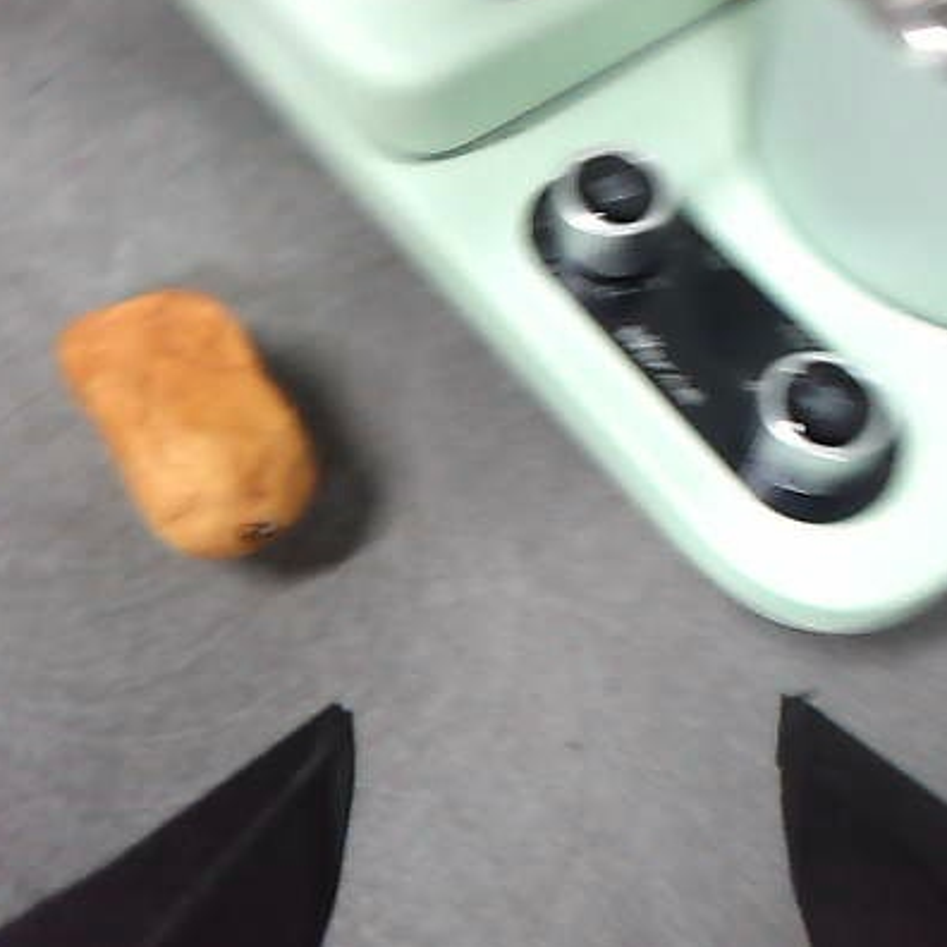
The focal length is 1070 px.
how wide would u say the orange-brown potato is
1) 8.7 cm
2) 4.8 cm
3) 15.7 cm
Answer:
2)
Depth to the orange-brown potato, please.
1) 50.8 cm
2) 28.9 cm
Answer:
2)
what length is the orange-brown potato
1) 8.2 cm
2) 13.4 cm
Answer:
1)
